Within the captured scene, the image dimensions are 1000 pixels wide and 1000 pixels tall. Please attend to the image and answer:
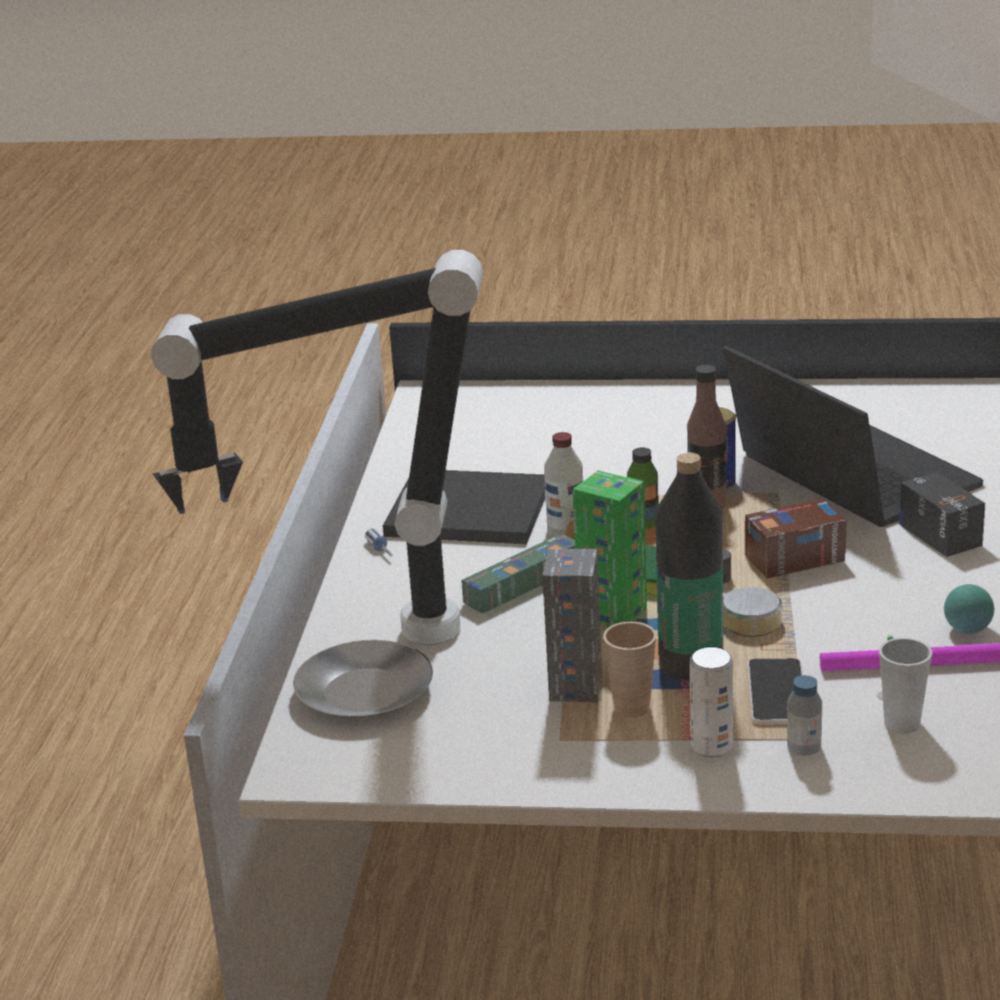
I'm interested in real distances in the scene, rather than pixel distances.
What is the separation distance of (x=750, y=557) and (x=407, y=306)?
700 mm

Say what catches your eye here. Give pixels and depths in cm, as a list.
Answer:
- phone (771, 688): 258.4 cm

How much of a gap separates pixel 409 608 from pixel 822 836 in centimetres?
103.6

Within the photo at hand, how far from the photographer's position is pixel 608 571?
2.715 meters

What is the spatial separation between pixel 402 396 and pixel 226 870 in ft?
3.918

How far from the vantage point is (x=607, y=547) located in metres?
2.698

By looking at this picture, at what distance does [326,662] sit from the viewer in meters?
2.692

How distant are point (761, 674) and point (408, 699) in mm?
472

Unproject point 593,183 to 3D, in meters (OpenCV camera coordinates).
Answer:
(0.315, -1.066, 6.597)

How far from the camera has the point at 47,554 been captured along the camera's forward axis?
4.485m

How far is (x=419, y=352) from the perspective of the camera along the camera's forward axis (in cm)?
353.0

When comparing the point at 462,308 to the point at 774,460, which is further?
the point at 774,460

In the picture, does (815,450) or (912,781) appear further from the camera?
(815,450)

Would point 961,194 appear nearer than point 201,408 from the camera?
No

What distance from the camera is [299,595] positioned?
2.923 meters

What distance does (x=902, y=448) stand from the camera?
3.179 meters

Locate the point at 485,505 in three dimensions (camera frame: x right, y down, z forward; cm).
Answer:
(-2.3, 0.9, 306.5)

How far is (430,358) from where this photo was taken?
100.94 inches
